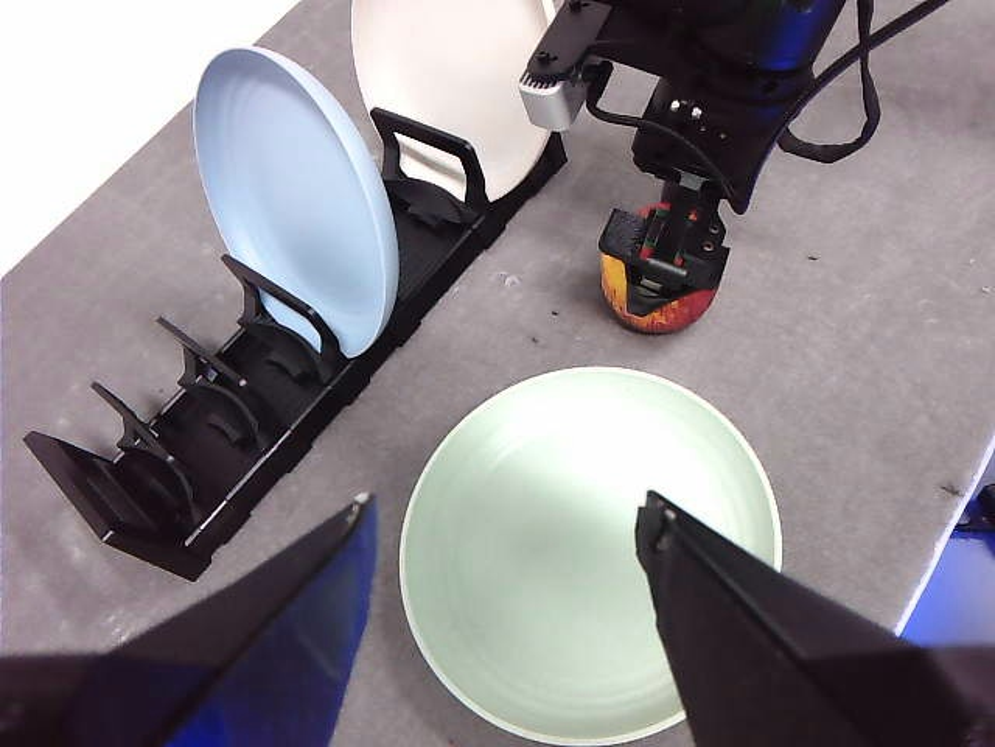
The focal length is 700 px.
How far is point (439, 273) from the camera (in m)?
0.510
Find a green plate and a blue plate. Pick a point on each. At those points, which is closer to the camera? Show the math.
Green plate: pixel (526, 595), depth ≈ 38.7 cm
Blue plate: pixel (296, 193), depth ≈ 47.5 cm
Depths: 38.7 < 47.5
Closer to the camera: green plate
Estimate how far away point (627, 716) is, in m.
0.341
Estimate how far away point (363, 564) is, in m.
0.119
